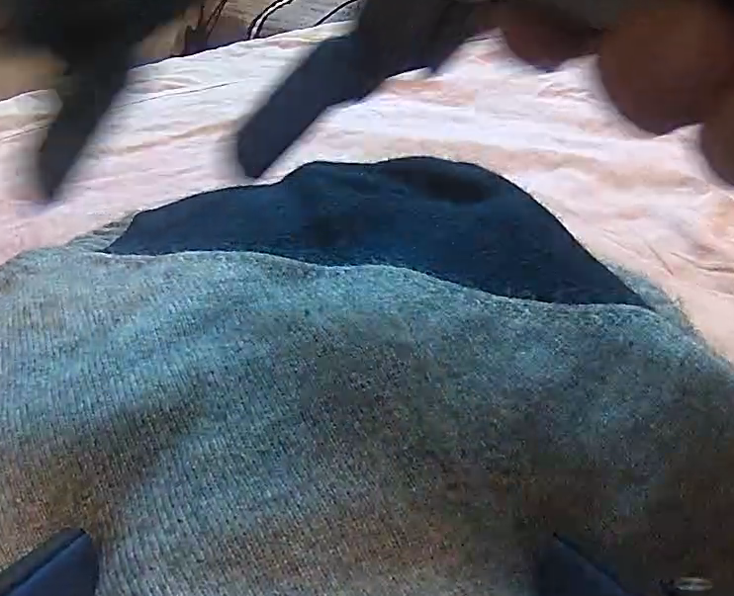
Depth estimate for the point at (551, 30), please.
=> It's 0.121m away.
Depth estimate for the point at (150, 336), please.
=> It's 0.194m away.
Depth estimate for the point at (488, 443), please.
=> It's 0.158m away.
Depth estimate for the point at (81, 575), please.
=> It's 0.118m away.
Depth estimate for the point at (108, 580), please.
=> It's 0.127m away.
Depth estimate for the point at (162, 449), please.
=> It's 0.157m away.
